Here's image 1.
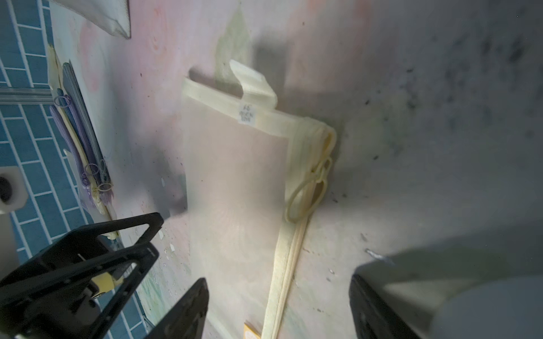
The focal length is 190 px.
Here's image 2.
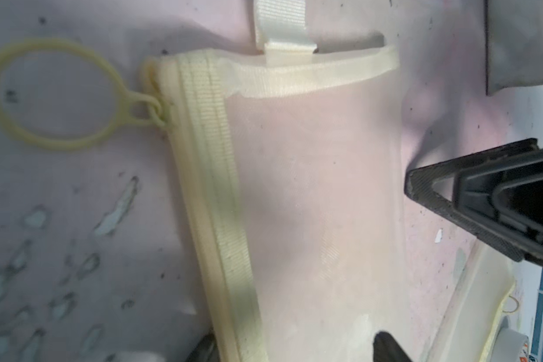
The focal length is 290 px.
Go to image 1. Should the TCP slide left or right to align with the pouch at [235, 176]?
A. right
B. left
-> B
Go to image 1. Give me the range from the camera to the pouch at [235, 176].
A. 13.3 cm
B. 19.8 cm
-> A
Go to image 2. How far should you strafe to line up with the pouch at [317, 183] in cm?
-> 0.9 cm to the right
